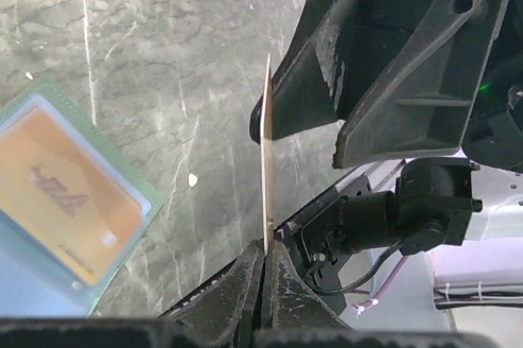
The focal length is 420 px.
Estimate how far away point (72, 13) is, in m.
0.259
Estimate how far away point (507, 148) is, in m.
0.285
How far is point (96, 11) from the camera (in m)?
0.273
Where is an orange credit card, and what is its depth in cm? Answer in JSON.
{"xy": [35, 171], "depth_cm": 21.5}
